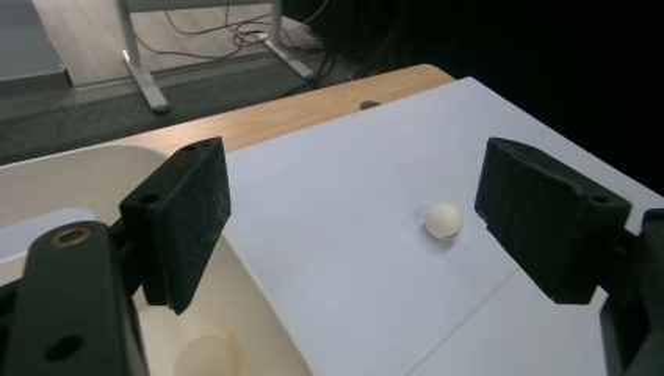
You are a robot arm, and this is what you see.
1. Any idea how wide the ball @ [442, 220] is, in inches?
1.6
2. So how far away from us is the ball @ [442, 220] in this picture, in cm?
35.3
